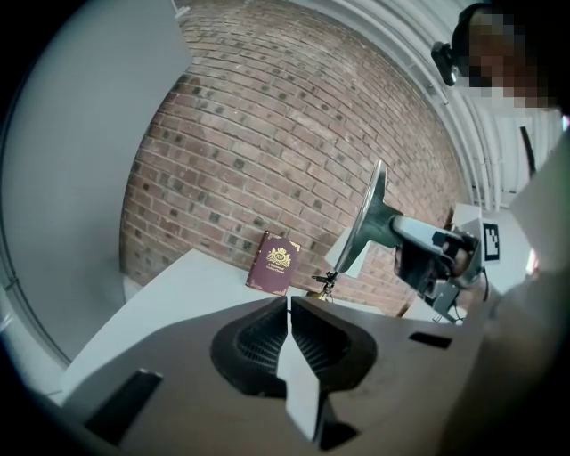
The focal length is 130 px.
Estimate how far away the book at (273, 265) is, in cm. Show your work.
Actual size ≈ 21.7 cm
Endpoints: (264, 290), (284, 237)
Size in pixels = √((284 − 264)² + (290 − 237)²) = 57 px
Depth = focal length × actual size ÷ size in pixels = 130 × 21.7 ÷ 57 = 49.5 cm
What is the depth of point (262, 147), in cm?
47.5
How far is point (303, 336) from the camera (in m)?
0.086
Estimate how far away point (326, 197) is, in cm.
56.7
